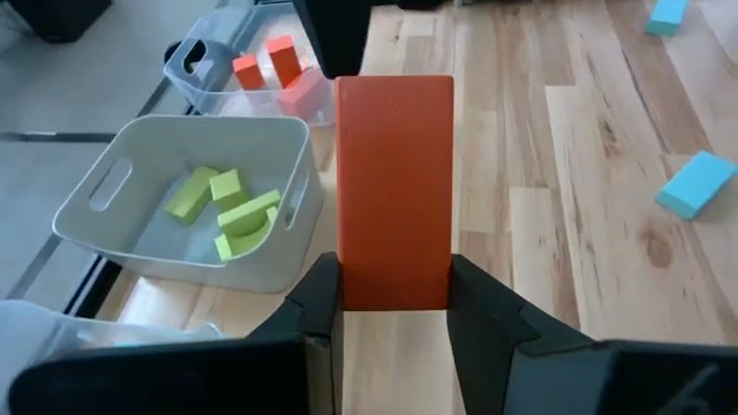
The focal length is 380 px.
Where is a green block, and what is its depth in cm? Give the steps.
Pixel: (190, 200)
Opposite edges: (177, 217), (212, 170)
Size in pixels = √((212 - 177)² + (217 - 170)²) = 59 px
Physical size ≈ 6.0 cm
Distance from the camera = focal length × physical size / size in pixels = 380 × 6.0 / 59 = 38.6 cm
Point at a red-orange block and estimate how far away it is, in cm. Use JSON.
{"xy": [280, 46], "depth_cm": 42.1}
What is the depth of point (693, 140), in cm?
33.8
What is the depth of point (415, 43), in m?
0.495
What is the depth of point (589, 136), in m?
0.359
